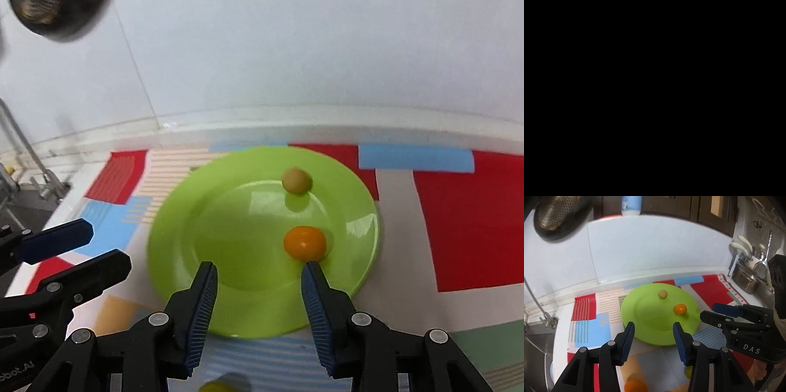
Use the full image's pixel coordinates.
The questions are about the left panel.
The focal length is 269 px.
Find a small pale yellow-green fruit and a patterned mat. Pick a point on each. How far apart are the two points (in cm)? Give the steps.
Small pale yellow-green fruit: at (296, 180), depth ≈ 27.4 cm
Patterned mat: at (486, 227), depth ≈ 20.3 cm
Gap across the image ≈ 20.3 cm
Depth gap = 27.4 − 20.3 = 7.1 cm
Total distance = √(gap across the image² + depth gap²) = √(20.3² + 7.1²) = 21.5 cm
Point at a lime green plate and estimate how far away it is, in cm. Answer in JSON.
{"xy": [211, 227], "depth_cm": 26.8}
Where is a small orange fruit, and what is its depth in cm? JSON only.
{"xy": [304, 242], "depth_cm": 20.7}
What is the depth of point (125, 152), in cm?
38.7
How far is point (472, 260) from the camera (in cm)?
18.7
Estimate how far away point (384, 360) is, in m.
0.05
